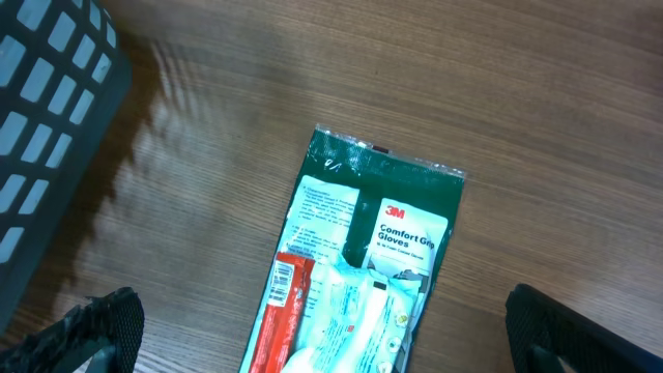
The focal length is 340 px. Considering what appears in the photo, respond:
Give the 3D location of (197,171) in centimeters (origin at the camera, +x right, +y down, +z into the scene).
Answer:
(-12.1, -1.4, 30.0)

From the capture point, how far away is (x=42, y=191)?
24.5 cm

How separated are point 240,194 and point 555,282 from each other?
287mm

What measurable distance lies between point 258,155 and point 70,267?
184 mm

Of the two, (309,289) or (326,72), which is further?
(326,72)

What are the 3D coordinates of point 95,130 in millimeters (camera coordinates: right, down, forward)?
(-201, -48, 282)

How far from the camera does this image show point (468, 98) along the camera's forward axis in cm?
32.1

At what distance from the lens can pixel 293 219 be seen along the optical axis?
0.29m

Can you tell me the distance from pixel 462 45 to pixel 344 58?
118mm

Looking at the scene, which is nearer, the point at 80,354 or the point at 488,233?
the point at 80,354

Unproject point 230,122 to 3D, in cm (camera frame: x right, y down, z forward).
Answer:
(-9.4, -5.9, 30.9)

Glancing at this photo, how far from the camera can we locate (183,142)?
0.30 meters

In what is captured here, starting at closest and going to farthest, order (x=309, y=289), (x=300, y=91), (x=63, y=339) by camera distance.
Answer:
(x=63, y=339) → (x=309, y=289) → (x=300, y=91)

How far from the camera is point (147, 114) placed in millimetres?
308

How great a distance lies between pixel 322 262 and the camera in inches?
10.74

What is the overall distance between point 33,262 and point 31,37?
18.4cm

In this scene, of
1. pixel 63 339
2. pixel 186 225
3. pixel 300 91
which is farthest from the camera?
pixel 300 91

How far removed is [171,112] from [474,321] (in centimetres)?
32.7

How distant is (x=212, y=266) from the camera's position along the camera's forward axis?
0.936 feet

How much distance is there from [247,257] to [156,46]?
0.22 metres

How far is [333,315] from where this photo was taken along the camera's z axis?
0.820 feet

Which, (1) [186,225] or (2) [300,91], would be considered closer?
(1) [186,225]

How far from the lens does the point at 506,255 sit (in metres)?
0.29
